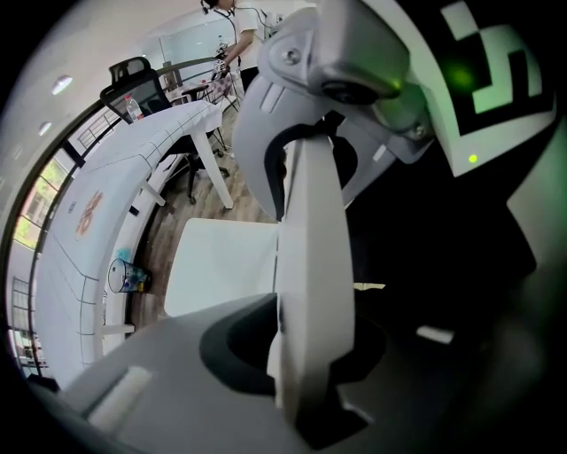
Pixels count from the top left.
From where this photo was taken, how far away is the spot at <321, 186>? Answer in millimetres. 72 millimetres from the camera.
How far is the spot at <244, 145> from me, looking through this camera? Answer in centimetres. 6.5 centimetres.
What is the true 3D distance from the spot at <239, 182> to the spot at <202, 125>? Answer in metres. approx 0.660 metres
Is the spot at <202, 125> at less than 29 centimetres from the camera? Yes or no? no
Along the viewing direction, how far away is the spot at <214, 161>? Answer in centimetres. Looks like 63.4 centimetres.
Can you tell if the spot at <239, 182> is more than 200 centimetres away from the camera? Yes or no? no
